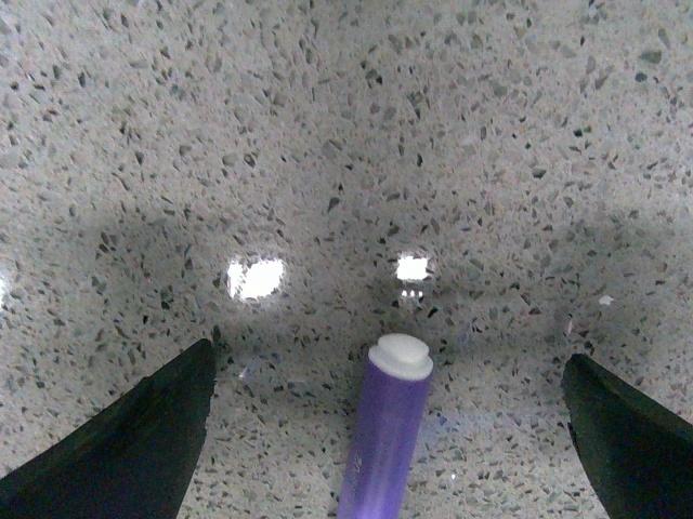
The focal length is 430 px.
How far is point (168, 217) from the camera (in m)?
0.093
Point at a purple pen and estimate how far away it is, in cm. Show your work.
Pixel: (401, 364)
Opposite edges: (356, 423), (416, 435)
Span in the image = √((416 - 356)² + (435 - 423)²) = 61 px
Real span ≈ 1.4 cm
Distance = focal length × real span / span in the image = 430 × 1.4 / 61 = 9.9 cm
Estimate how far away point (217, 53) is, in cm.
8.7
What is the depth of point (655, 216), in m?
0.098
